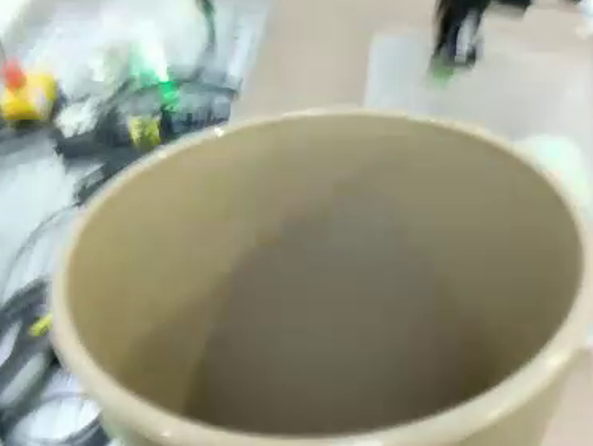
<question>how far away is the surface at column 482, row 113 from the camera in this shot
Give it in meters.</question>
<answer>roughly 0.577 m</answer>
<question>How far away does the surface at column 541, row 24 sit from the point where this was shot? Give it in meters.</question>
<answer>roughly 0.669 m</answer>
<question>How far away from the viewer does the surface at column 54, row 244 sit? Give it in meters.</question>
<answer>roughly 0.716 m</answer>
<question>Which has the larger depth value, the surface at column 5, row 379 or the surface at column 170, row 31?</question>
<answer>the surface at column 170, row 31</answer>
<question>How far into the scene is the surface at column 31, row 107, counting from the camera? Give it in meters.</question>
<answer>roughly 0.788 m</answer>
